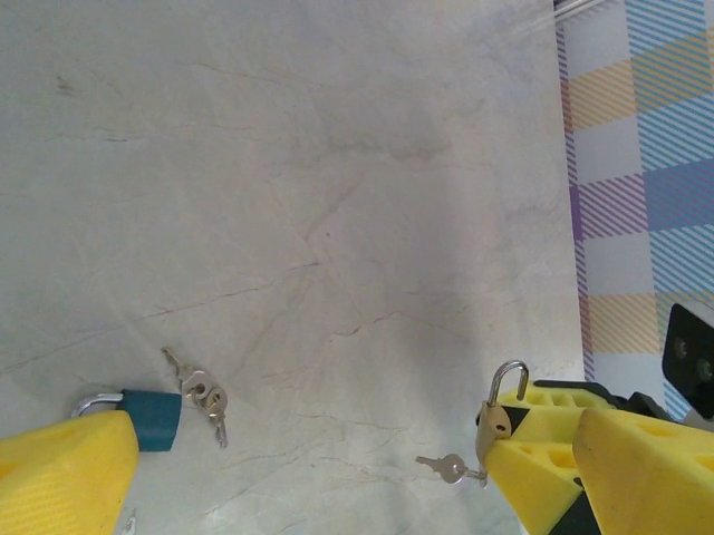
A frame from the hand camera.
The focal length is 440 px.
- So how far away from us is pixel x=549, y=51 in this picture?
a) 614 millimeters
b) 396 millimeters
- a
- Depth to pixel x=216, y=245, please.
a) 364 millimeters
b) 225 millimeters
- b
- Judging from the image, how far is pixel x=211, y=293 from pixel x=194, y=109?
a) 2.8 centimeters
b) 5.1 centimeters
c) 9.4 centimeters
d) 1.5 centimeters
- c
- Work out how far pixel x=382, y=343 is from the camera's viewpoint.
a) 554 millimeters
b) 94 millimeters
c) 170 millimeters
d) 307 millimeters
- d
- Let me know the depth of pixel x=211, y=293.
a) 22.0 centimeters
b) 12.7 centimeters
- a
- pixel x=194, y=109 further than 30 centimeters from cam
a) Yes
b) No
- b
